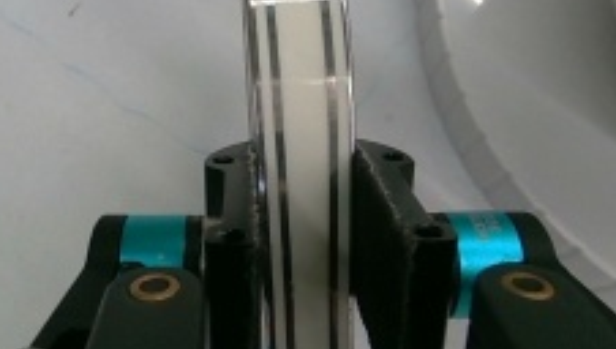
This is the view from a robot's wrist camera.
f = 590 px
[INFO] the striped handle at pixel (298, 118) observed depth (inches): 3.7
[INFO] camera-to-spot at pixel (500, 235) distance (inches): 3.3
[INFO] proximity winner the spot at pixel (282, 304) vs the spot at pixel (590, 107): spot at pixel (282, 304)
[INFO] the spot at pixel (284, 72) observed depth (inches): 3.7
